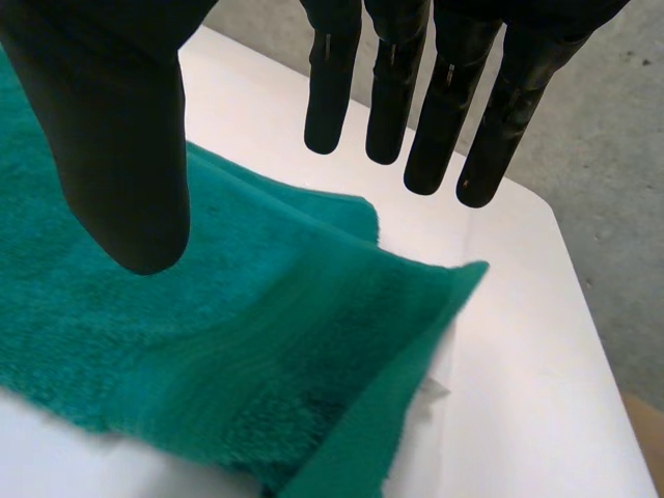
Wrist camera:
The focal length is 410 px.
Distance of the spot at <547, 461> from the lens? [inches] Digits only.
8.3
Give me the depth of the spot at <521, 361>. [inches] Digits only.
10.5
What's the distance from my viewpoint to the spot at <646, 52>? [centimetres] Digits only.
52.1
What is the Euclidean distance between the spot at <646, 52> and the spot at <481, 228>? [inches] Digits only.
14.1
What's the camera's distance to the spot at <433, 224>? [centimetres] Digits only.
37.8
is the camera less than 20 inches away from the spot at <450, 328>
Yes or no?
Yes.
